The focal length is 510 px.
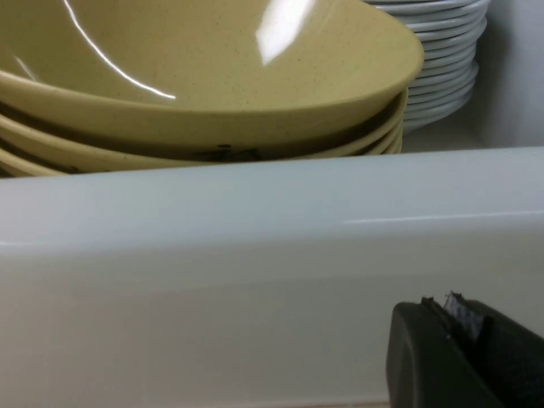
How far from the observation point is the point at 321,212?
12.6 centimetres

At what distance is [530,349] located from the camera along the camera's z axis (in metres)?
0.095

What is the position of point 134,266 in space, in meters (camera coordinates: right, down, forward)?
(-0.034, 0.015, 0.125)

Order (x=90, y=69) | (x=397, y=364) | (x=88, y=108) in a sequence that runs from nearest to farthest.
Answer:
(x=397, y=364), (x=88, y=108), (x=90, y=69)

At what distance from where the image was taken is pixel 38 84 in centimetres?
16.6

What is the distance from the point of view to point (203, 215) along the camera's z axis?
125 mm

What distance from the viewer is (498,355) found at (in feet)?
0.309

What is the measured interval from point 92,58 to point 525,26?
0.285 meters

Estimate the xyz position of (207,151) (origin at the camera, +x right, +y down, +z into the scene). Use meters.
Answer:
(-0.022, -0.018, 0.174)

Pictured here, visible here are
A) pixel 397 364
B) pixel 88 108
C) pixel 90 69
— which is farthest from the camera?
pixel 90 69

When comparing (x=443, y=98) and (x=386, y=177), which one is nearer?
(x=386, y=177)

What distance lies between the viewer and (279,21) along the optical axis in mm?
311

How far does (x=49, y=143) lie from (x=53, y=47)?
12.5cm

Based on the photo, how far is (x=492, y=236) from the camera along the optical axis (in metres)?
0.129

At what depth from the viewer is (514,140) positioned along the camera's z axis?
37.3 centimetres

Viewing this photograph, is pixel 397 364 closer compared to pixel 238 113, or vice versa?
pixel 397 364

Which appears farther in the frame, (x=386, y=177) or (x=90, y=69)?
(x=90, y=69)

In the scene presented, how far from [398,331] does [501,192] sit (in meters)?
0.046

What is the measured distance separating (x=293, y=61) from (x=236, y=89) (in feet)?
0.123

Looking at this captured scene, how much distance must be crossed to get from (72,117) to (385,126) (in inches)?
4.60

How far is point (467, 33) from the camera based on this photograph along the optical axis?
346 mm

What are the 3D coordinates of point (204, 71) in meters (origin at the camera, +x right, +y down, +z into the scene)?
(-0.042, -0.081, 0.314)
